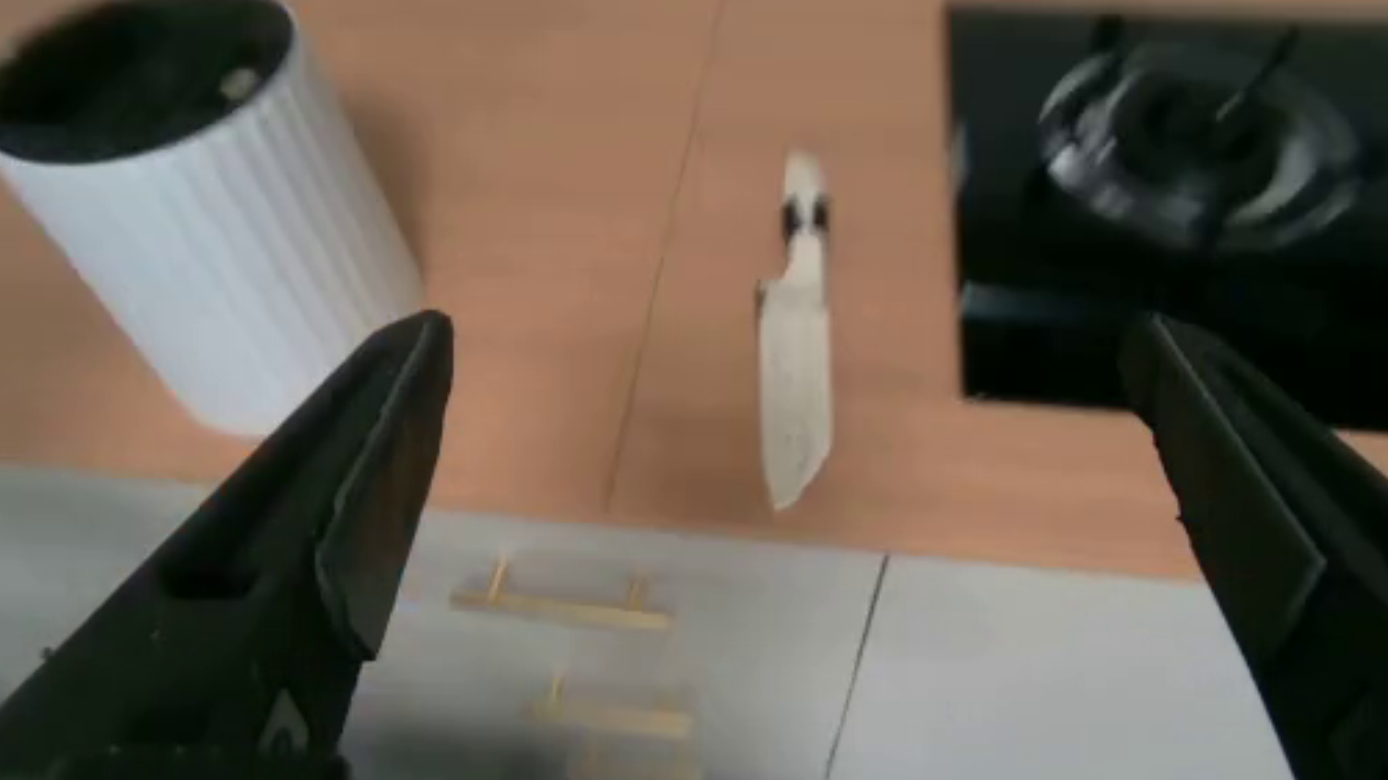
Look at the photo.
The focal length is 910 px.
(1) When you look at this picture and think about how far things are from the camera, which would you say is nearer, the holder or the knife?
1) the holder
2) the knife
Solution: 1
(2) Quick check: width of the knife?
1) 0.02 m
2) 0.04 m
Solution: 2
(3) How far are the knife and the holder from each other?
1) 0.63 m
2) 0.31 m
3) 2.64 m
4) 1.29 m
Solution: 2
